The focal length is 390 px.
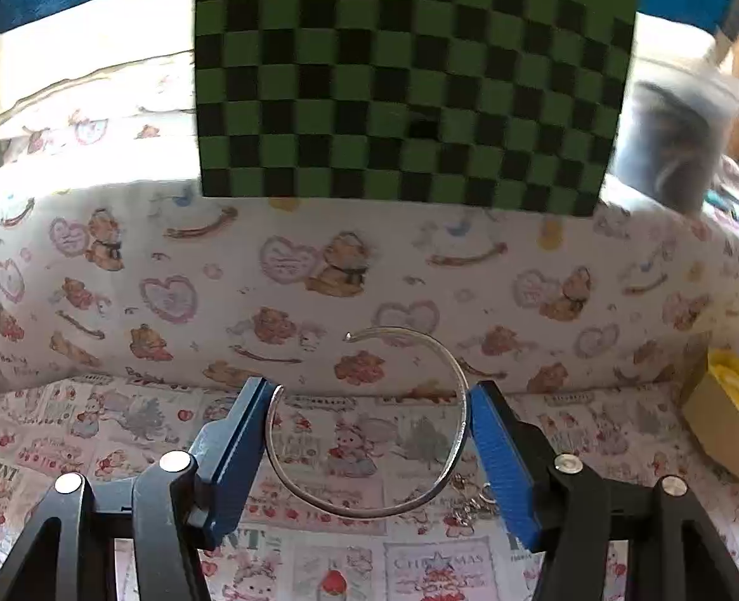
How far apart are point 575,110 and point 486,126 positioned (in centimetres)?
4.0

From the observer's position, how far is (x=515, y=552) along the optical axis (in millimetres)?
162

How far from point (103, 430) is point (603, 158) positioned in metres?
0.31

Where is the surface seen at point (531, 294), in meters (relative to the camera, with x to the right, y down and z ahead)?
(0.092, -0.003, 0.208)

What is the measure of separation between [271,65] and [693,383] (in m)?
0.34

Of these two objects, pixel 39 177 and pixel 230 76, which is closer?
pixel 230 76

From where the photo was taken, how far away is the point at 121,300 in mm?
198

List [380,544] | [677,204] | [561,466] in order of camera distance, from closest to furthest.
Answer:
[561,466] → [380,544] → [677,204]

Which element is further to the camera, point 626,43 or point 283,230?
point 283,230

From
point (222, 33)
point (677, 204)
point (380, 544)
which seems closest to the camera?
point (222, 33)

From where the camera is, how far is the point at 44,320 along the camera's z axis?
20.3 cm

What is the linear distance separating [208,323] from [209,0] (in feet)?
0.54

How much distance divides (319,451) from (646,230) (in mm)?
231

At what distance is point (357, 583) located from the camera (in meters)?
0.15

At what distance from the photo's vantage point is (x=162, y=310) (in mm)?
203

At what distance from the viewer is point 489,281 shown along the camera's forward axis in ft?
0.66

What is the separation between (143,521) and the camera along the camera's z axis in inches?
2.24

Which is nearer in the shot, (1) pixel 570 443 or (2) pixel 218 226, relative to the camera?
(2) pixel 218 226

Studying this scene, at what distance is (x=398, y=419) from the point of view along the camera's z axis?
0.24 meters

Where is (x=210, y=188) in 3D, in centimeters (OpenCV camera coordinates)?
(-6.4, -4.5, 14.4)

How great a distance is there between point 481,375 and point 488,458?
0.15 metres

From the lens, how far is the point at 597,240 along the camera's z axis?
0.19 metres

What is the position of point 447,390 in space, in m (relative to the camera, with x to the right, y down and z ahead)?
(0.052, 0.060, 0.253)
